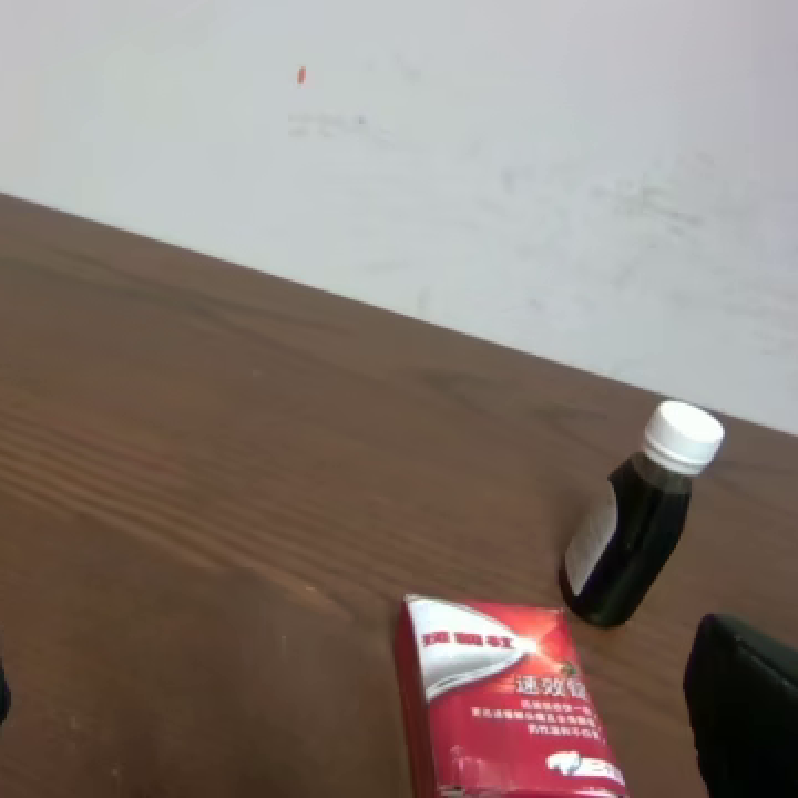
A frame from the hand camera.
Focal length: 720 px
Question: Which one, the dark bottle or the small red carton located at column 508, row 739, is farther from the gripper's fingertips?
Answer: dark bottle

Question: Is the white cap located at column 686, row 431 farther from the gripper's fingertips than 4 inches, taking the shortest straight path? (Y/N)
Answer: Y.

